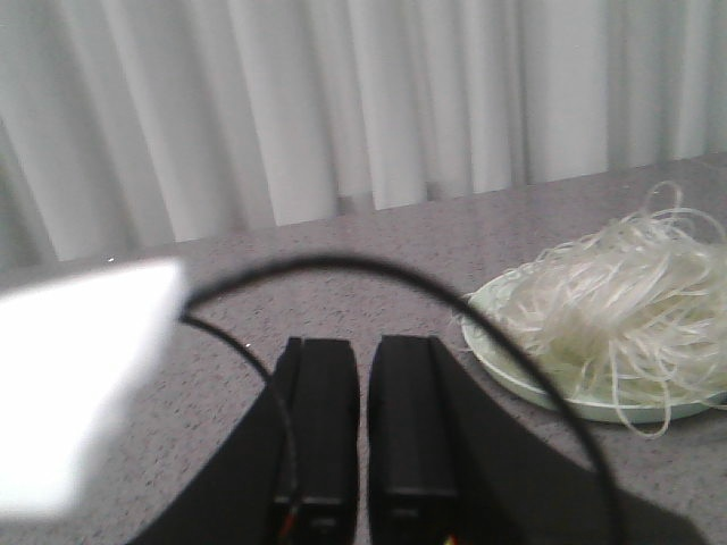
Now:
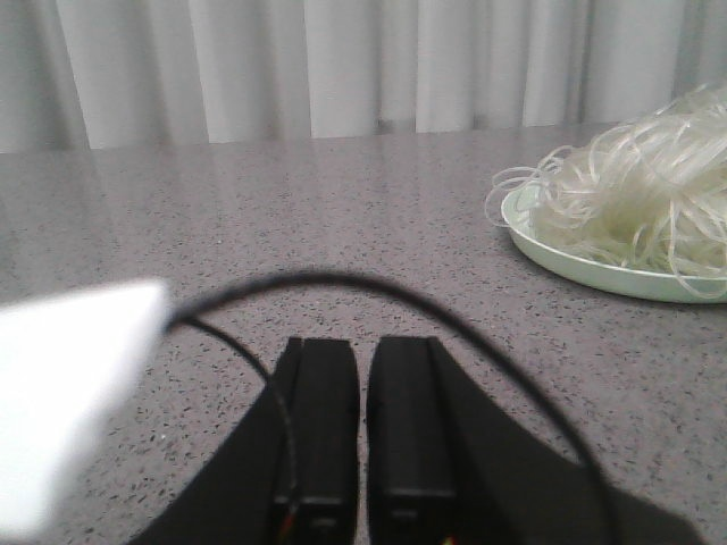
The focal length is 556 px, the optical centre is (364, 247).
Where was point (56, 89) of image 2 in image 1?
[17, 205]
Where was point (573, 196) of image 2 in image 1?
[523, 332]
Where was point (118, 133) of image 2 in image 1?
[85, 241]
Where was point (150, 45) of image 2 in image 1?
[107, 153]
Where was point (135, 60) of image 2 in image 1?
[94, 170]
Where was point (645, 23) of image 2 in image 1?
[576, 90]
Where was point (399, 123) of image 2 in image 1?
[358, 198]
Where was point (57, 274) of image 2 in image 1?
hidden
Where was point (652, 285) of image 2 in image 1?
[603, 414]
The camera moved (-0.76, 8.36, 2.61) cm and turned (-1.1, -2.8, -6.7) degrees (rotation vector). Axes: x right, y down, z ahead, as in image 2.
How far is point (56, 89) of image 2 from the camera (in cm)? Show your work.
Same point in image 1: (17, 205)
Lens distortion: small
With the camera's turn undone = (17, 205) rotated by (1.1, 2.8, 6.7) degrees = (60, 158)
Parallax in y = 158 - 89 = 69 px
Pixels from centre = 158 - 247 = -89 px
Depth = (focal length * move down - pixels from centre * move ahead) / parallax = (556 * 8.36 - (-89) * 2.61) / 69 = (4648.16 - (-232.29)) / 69 = 4880.45 / 69 = 70.7 cm
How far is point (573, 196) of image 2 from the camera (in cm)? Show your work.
Same point in image 1: (523, 332)
Lens distortion: small
With the camera's turn undone = (523, 332) rotated by (1.1, 2.8, 6.7) degrees = (542, 342)
Parallax in y = 342 - 196 = 146 px
Pixels from centre = 342 - 247 = 95 px
Depth = (focal length * move down - pixels from centre * move ahead) / parallax = (556 * 8.36 - 95 * 2.61) / 146 = (4648.16 - 247.95) / 146 = 4400.21 / 146 = 30.1 cm
